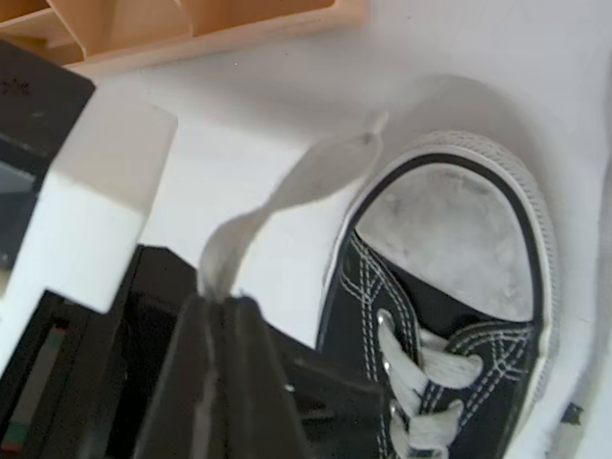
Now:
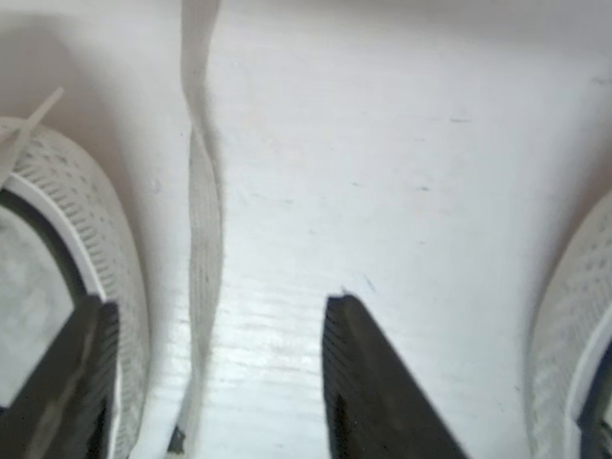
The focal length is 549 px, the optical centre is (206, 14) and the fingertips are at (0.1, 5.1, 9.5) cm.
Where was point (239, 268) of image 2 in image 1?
out of view
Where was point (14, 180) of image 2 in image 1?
[492, 165]
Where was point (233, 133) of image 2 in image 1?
out of view
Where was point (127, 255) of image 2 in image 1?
[553, 245]
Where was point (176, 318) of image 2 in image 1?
[576, 315]
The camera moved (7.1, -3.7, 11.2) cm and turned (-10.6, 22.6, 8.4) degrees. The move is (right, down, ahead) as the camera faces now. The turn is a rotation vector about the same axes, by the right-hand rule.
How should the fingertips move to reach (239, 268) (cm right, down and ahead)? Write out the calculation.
Match in image 1: out of view, so can't triangulate
Estimated depth ~ 16.3 cm
Right of the camera ~ 1.0 cm
Down from the camera ~ 7.1 cm
Offset = (right, down, depth) - fingertips = (1.0, 7.1, 16.3) - (0.1, 5.1, 9.5) = (0.9, 2.0, 6.8) cm
If I closed now, would that point be between the fingertips? no
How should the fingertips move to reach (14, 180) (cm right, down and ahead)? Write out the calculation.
Match in image 1: (492, 165)
Lens distortion: small
Without the rotation = (492, 165) rotated by (10.6, -22.6, -8.4) degrees = (259, 26)
Disparity in x = 259 - 14 = 245 px
Pixels from centre = 259 - 206 = 53 px
Depth = (focal length * move right - pixels from centre * move ahead) / disparity = (549 * 7.1 - 53 * 11.2) / 245 = (3897.9 - 593.6) / 245 = 3304.3 / 245 = 13.5 cm
Right of the camera ~ -4.7 cm
Down from the camera ~ 3.8 cm
Offset = (right, down, depth) - fingertips = (-4.7, 3.8, 13.5) - (0.1, 5.1, 9.5) = (-4.8, -1.3, 4.0) cm
If I closed now, would that point be between the fingertips? no
